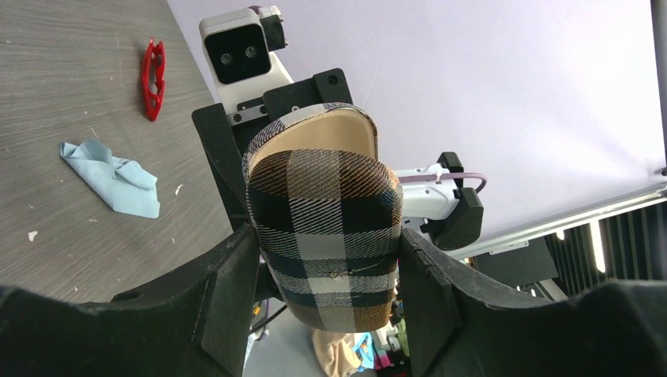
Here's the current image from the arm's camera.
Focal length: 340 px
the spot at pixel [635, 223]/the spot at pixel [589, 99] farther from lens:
The spot at pixel [635, 223]
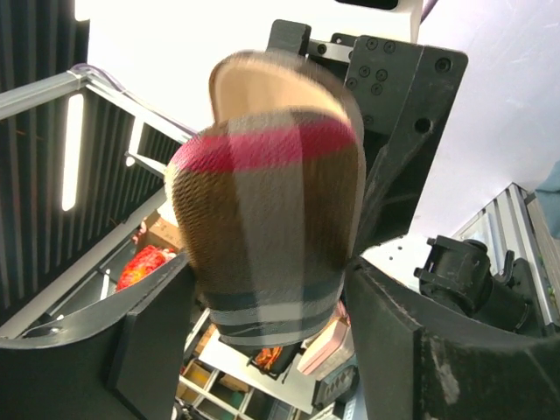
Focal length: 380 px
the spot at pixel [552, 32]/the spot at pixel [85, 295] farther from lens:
The spot at pixel [85, 295]
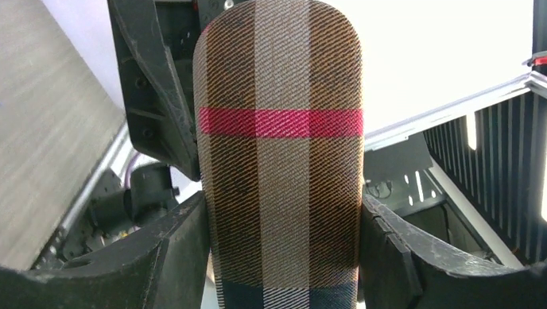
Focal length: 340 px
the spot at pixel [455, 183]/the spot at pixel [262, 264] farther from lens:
The spot at pixel [455, 183]
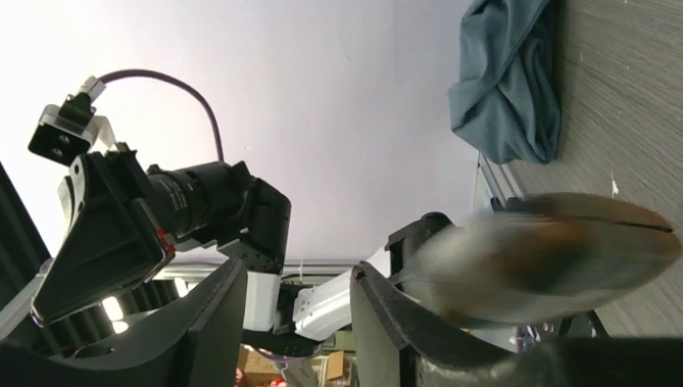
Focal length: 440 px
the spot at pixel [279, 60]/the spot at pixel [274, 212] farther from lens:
The spot at pixel [279, 60]
